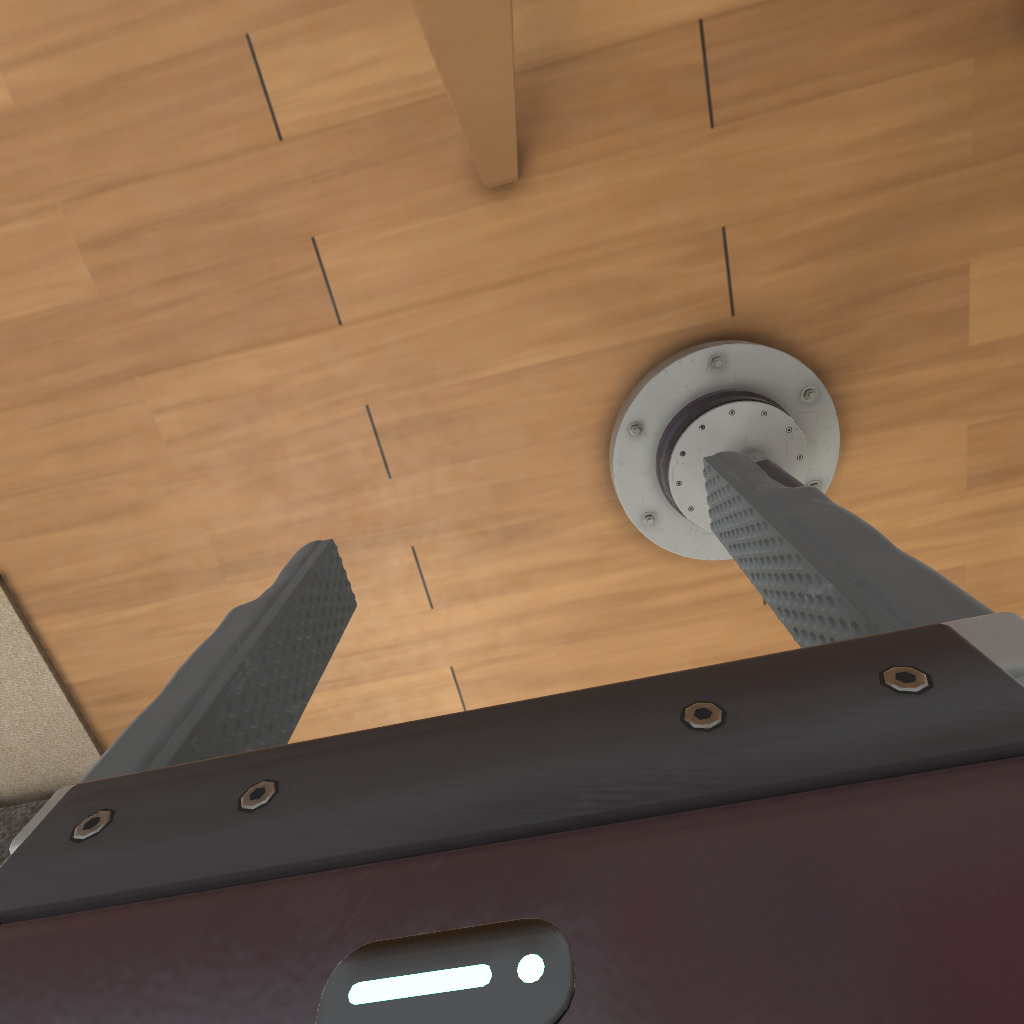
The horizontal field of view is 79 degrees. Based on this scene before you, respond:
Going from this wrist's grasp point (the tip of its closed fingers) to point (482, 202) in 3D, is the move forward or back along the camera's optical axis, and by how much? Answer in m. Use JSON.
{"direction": "forward", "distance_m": 0.720}

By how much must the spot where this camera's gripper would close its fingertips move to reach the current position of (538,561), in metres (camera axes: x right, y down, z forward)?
(0.045, 0.082, 0.922)

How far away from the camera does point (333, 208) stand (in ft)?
2.990

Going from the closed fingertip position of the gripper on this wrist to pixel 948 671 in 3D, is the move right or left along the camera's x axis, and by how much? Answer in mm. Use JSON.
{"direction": "right", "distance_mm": 42}

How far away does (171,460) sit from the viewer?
1052 millimetres

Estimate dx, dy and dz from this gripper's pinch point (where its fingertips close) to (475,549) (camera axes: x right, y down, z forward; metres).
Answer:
(-0.068, 0.060, 0.916)

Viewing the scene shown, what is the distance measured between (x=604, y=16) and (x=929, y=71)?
1.476 ft

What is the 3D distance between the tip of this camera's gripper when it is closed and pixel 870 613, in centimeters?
10.6

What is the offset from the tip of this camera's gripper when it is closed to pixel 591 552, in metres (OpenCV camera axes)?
(0.139, 0.065, 0.915)

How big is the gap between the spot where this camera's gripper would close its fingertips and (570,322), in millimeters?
839

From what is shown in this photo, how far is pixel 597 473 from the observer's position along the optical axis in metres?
1.048

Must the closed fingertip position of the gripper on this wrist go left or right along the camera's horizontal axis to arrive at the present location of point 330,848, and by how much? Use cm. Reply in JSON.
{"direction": "left", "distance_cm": 2.1}

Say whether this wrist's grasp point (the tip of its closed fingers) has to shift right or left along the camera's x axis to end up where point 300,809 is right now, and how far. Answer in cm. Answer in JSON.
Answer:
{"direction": "left", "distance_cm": 2.6}

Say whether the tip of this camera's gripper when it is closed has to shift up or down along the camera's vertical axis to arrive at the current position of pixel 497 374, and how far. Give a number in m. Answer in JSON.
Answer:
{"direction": "up", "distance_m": 0.228}

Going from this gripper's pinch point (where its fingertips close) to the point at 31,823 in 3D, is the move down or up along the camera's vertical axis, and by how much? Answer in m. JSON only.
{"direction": "down", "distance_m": 0.039}

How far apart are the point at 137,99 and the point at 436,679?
1.036 metres

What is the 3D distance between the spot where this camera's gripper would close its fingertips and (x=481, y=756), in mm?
120

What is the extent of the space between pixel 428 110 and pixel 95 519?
876mm

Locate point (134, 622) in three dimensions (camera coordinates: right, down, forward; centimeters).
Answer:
(-71.3, 20.9, 116.5)

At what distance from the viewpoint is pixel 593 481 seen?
3.457 ft
